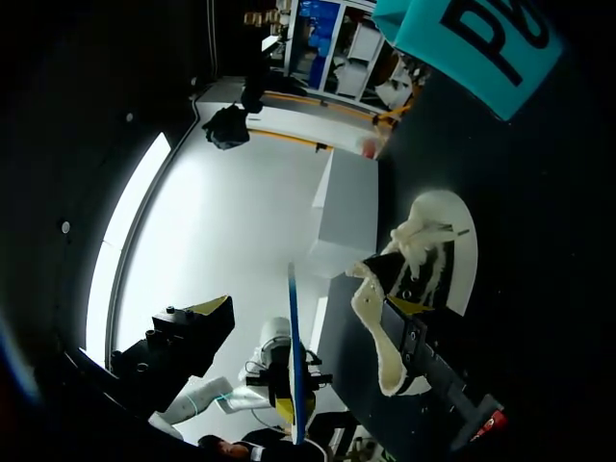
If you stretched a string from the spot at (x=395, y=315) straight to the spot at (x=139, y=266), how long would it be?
2.17m.
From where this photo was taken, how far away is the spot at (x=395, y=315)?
0.09m.
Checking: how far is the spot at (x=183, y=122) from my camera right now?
2.00m.
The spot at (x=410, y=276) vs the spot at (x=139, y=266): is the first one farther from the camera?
No.
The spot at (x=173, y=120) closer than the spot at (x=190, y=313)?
No.
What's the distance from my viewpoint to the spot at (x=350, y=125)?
1.99m.
